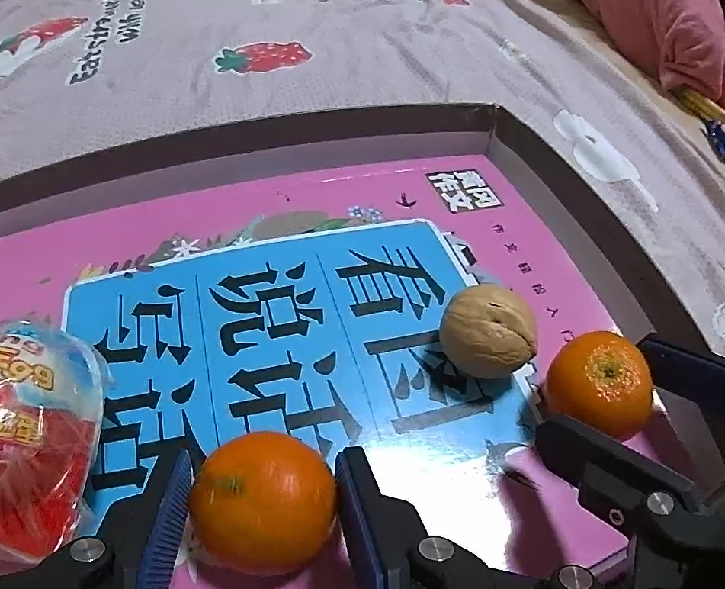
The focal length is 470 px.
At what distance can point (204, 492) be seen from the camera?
10.3cm

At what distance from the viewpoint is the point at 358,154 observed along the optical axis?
0.241m

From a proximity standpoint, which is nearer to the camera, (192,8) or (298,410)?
(298,410)

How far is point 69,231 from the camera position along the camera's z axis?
0.643 feet

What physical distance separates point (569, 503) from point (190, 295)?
160mm

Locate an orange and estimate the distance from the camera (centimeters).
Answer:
[263, 501], 9.9 centimeters

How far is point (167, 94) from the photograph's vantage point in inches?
11.17

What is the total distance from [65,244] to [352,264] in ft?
0.445

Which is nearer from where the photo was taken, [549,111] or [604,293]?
[604,293]

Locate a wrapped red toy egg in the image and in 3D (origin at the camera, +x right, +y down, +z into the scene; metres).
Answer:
(15, 432), at (-0.082, 0.033, 0.087)

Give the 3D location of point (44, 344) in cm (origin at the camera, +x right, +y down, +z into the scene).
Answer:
(-8.9, 1.3, 11.0)

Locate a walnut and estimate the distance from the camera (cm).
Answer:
[488, 329], 14.9 cm

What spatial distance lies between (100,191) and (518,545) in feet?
0.766

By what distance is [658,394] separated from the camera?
0.165 m

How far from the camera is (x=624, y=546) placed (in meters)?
0.127

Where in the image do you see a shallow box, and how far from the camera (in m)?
(511, 131), 0.249 m

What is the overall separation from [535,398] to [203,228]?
0.157m

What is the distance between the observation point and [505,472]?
0.142 m

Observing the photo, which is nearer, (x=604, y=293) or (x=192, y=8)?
(x=604, y=293)

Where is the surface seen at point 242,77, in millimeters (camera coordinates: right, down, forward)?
(-79, -157, 304)

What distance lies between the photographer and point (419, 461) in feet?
0.468

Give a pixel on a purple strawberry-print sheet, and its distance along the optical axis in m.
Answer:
(198,28), 0.356 m
